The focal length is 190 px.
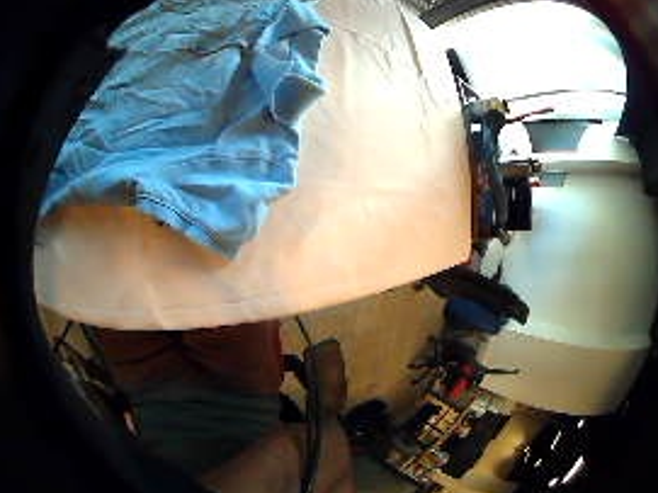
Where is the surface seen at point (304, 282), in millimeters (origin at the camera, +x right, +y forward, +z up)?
(-25, 192, -38)

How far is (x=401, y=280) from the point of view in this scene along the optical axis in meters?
0.261

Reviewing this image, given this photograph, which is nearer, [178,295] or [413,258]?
[178,295]

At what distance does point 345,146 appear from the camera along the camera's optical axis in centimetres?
19.5

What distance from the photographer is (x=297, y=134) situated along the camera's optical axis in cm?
15.3

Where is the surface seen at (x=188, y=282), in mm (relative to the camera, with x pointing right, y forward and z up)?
(-120, 139, -35)

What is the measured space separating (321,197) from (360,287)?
117mm

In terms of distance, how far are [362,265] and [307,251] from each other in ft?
0.241

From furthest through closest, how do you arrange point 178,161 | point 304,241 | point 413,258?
1. point 413,258
2. point 304,241
3. point 178,161

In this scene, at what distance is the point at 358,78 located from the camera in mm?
189

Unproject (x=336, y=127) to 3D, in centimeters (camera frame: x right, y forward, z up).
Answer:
(0.7, 18.6, 13.5)

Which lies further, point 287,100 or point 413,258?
point 413,258

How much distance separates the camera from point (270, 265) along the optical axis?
6.84 inches

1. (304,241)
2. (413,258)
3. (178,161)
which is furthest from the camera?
(413,258)

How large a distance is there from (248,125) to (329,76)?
12.7 cm

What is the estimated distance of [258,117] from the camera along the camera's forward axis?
13.7cm

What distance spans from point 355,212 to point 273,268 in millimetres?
109

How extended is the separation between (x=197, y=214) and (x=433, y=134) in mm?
369

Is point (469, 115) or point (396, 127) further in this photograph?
point (469, 115)

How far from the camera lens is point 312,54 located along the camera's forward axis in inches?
5.70

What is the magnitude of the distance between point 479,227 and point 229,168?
0.501 metres

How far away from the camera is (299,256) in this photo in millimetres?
186

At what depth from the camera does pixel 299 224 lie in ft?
0.599
